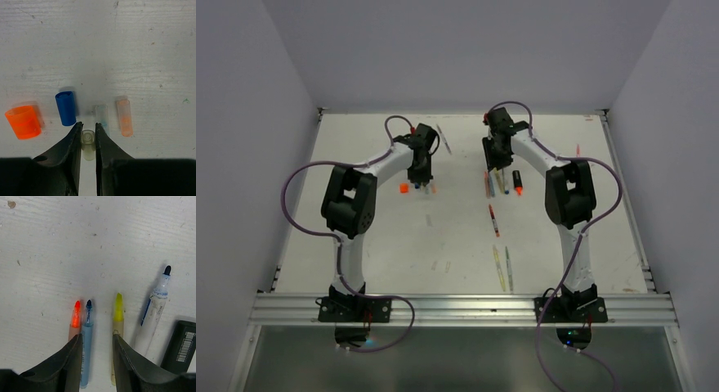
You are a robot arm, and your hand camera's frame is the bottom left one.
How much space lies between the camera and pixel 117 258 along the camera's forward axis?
161mm

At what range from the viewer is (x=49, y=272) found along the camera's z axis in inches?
6.66

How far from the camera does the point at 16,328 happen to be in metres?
0.192

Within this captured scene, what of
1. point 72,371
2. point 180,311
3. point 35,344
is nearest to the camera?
point 72,371

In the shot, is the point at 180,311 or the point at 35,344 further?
the point at 35,344

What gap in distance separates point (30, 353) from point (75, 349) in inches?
4.62

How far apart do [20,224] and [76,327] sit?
0.340 feet

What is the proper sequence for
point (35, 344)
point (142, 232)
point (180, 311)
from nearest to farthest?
1. point (142, 232)
2. point (180, 311)
3. point (35, 344)

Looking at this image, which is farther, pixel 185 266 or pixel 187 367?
pixel 187 367

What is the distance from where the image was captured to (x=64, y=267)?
0.548 feet

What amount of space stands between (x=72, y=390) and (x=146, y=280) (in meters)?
0.111

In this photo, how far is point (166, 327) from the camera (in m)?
0.181

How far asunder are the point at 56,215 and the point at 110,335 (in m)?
0.120

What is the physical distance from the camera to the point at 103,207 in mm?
148

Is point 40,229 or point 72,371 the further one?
point 40,229

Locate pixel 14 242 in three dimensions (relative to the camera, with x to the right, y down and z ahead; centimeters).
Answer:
(-7.2, -4.5, 16.2)

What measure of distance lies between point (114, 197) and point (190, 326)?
0.128 metres

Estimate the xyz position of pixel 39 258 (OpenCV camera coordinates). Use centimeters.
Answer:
(-5.2, -3.1, 16.6)

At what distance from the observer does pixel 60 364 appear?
0.084 metres

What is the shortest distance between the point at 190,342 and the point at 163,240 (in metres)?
0.097

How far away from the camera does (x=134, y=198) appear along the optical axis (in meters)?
0.145

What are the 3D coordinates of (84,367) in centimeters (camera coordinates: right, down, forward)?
(-1.4, 7.7, 19.4)

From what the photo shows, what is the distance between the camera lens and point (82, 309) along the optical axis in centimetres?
17.9
